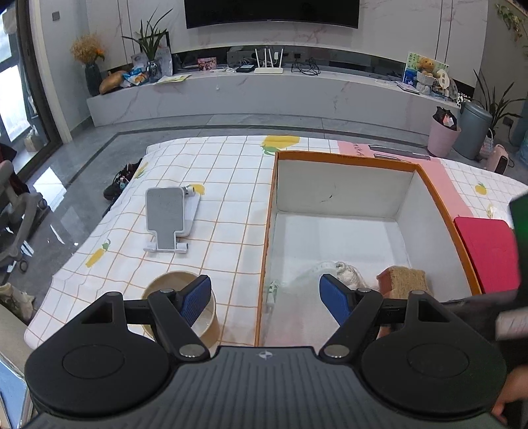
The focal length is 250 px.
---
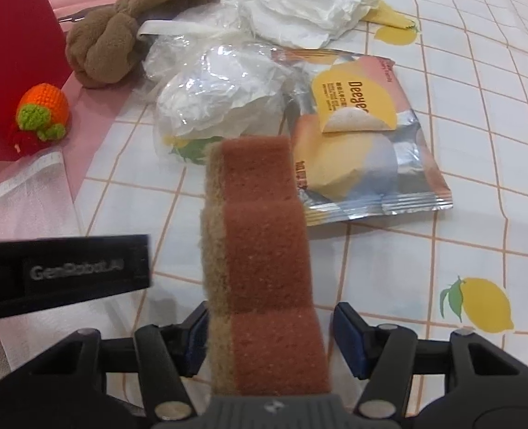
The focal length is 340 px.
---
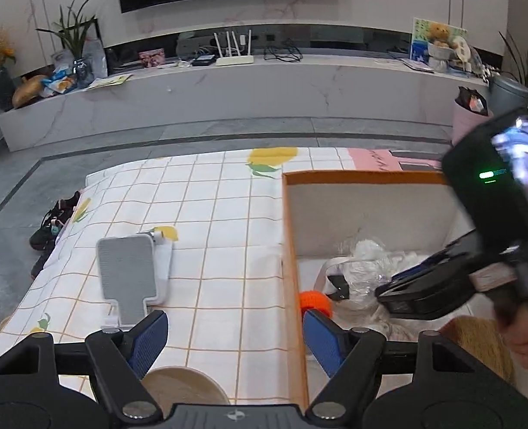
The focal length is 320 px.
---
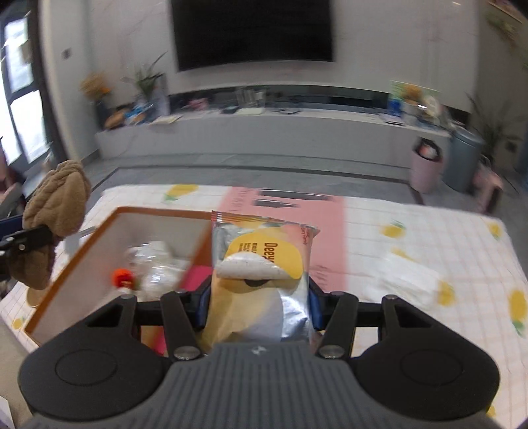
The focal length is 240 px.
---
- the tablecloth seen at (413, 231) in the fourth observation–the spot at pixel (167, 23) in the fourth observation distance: 2.20 m
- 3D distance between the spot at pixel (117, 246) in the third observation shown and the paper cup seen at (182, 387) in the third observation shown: 0.17 m
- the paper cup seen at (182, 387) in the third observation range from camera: 0.18 m
